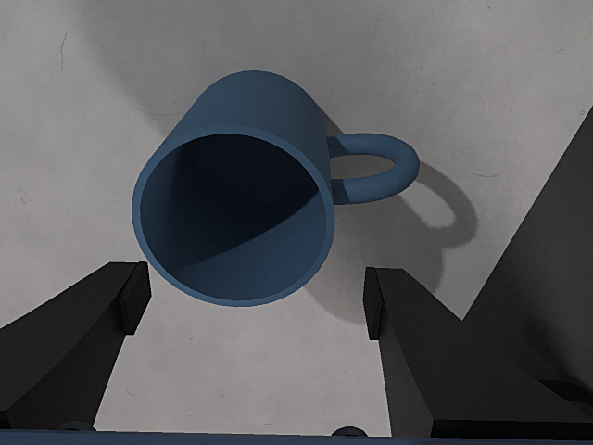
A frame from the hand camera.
Query: camera to the mug at <253, 191> distance pls
[m]
Result: It's about 0.276 meters away.
Query: Taking depth into account, what's the distance between the spot at <14, 194> and the mug at <253, 191> in m?
Result: About 0.130 meters.
Query: depth from camera for the spot at <579, 152>
[m]
Result: I'd say 0.266 meters.
Query: dist the spot at <166, 208> to the spot at <30, 241> in m?
Result: My estimate is 0.127 meters.
Query: From where this photo was taken, how far away is the spot at <166, 208> in m?
Result: I'd estimate 0.216 meters.
Query: Camera distance of the spot at <591, 349> in m?
Result: Looks like 0.322 meters.
